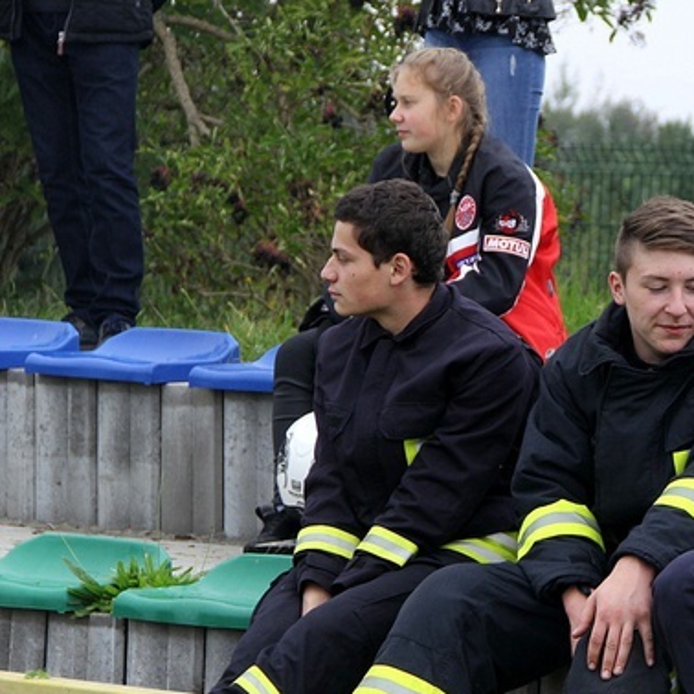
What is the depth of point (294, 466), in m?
10.65
